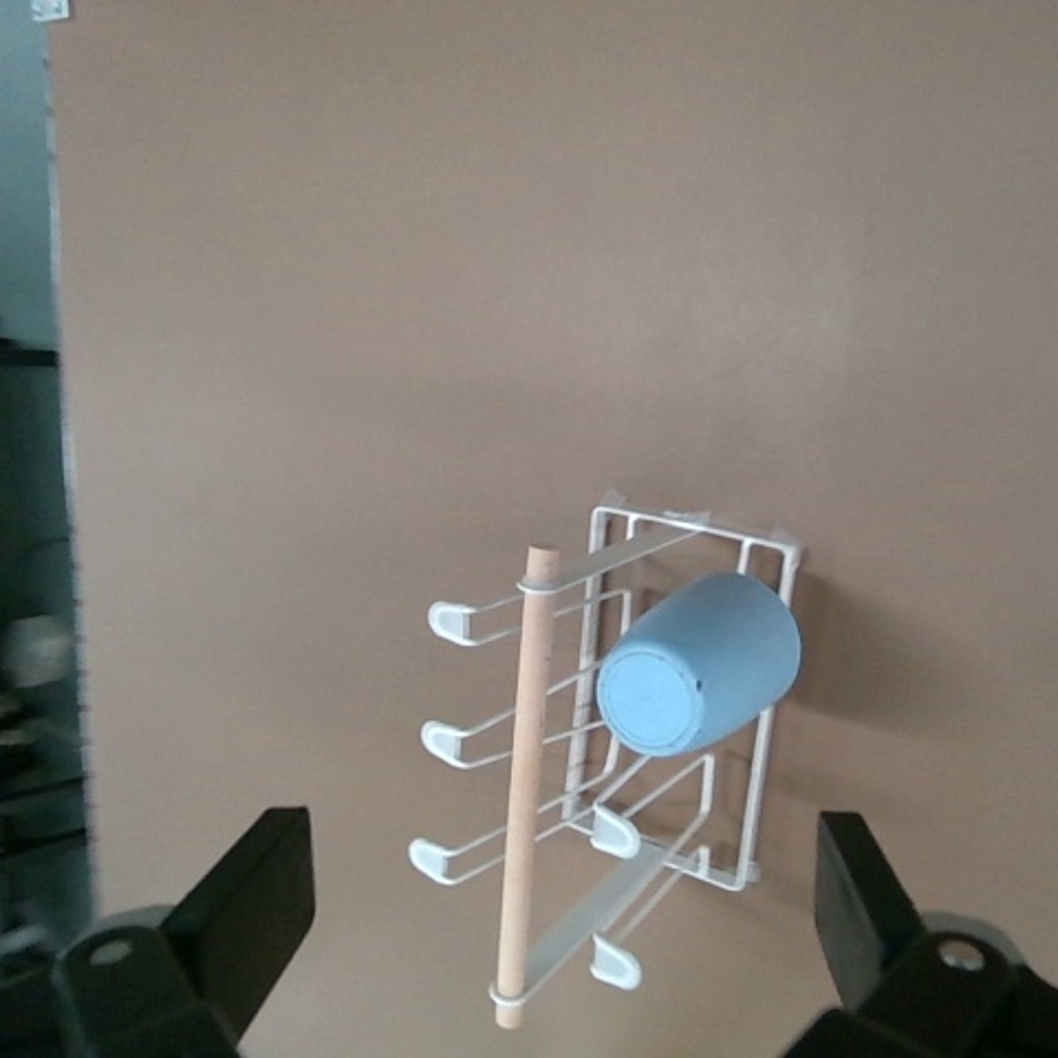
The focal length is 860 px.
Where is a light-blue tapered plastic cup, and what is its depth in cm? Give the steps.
Pixel: (710, 655)
Edges: (661, 604), (735, 729)
Size in the image = sqrt((735 - 661)^2 + (729 - 604)^2) = 145 px
Actual size ≈ 6.7 cm
Depth = focal length * actual size / size in the image = 860 * 6.7 / 145 = 39.7 cm
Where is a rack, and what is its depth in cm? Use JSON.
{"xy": [618, 787], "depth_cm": 59.1}
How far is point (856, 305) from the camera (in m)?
0.464
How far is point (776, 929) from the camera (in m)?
0.547
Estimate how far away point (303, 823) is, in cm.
14.7
